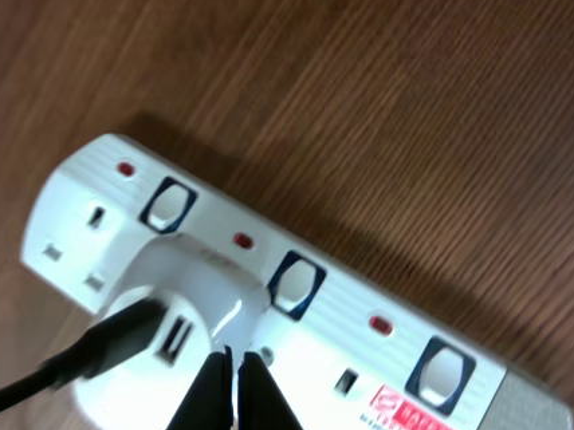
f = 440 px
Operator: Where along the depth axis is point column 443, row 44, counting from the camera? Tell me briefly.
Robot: 6.4 in, roughly.
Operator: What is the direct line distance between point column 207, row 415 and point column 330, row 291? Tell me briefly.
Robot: About 3.6 in, straight-line.
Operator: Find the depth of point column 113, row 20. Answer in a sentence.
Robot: That's 7.3 in.
